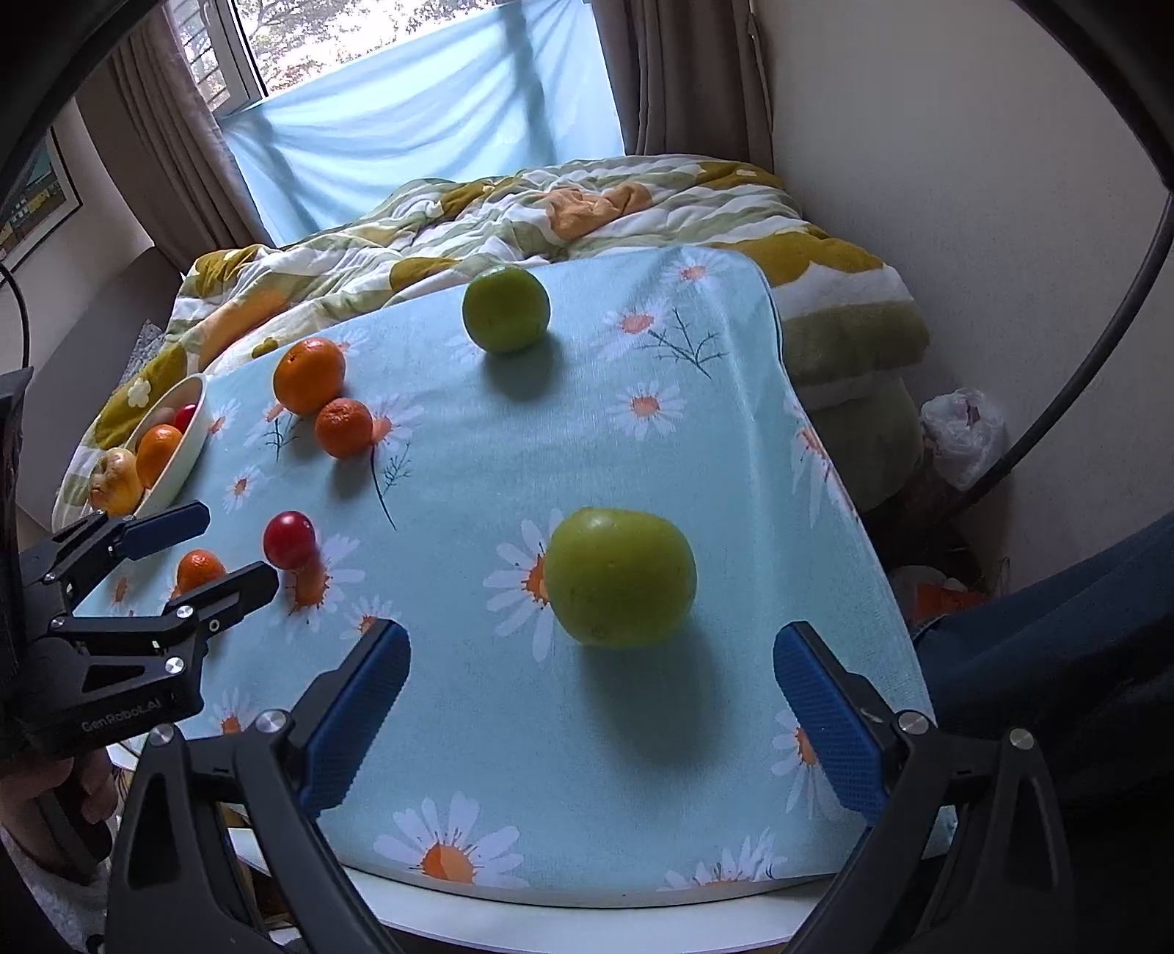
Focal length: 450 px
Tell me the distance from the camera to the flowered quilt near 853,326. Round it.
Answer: It's roughly 15 inches from the lens.
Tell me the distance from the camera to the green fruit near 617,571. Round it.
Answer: It's roughly 5 inches from the lens.
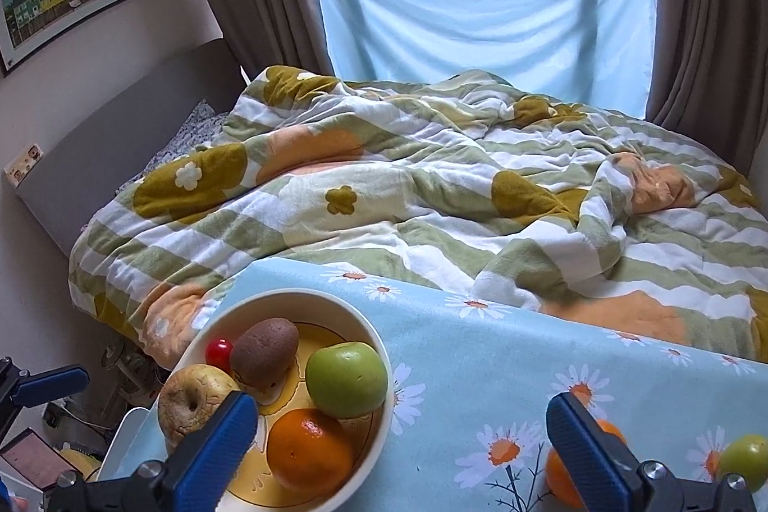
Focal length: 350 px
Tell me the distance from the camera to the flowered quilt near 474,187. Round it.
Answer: It's roughly 24 inches from the lens.
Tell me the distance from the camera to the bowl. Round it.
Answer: It's roughly 11 inches from the lens.
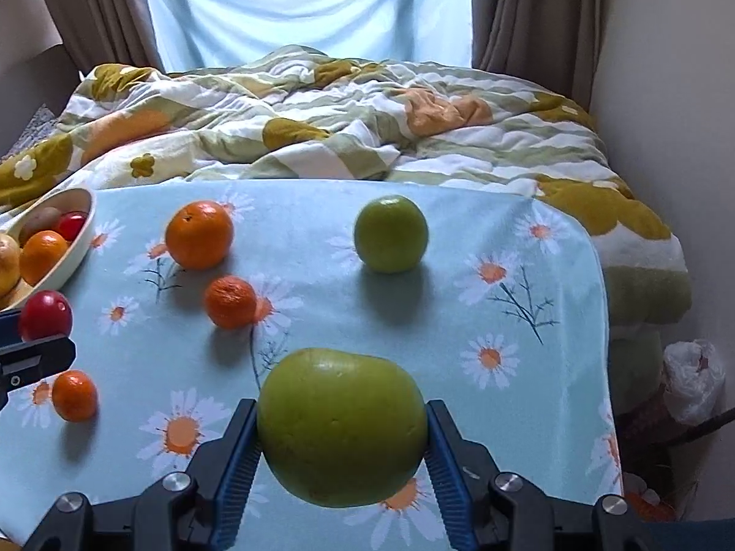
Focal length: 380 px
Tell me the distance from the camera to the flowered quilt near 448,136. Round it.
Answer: It's roughly 29 inches from the lens.
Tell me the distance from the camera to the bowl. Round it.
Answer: It's roughly 14 inches from the lens.
